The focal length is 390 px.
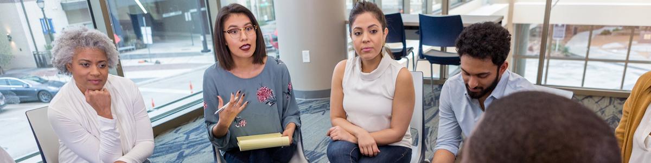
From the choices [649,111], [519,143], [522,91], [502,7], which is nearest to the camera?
[519,143]

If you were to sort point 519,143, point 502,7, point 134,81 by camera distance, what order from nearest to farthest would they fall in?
point 519,143, point 134,81, point 502,7

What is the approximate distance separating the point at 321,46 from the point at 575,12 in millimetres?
3133

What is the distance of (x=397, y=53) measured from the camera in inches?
154

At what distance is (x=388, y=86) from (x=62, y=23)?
2510 mm

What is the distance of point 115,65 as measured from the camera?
1672mm

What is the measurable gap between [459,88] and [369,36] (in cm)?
43

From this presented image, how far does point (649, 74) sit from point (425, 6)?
3562 millimetres

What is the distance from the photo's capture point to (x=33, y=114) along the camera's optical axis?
1.50m

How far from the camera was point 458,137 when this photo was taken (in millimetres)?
1626

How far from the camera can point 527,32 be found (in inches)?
248

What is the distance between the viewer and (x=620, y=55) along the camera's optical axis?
551 cm

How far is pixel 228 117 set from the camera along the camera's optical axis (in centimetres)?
157

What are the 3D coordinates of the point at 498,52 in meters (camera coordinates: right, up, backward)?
(0.61, 0.10, -1.37)

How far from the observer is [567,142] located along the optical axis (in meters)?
0.47

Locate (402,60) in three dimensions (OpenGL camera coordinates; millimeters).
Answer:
(924, 251, -4668)

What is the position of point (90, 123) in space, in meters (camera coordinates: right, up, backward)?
(-0.93, -0.16, -1.54)

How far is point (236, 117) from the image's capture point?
1.73m

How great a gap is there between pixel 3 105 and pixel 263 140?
2.15 meters

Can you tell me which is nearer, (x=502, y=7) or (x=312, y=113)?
(x=312, y=113)

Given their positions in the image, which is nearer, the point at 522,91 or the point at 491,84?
the point at 522,91

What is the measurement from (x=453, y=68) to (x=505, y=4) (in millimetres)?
1330
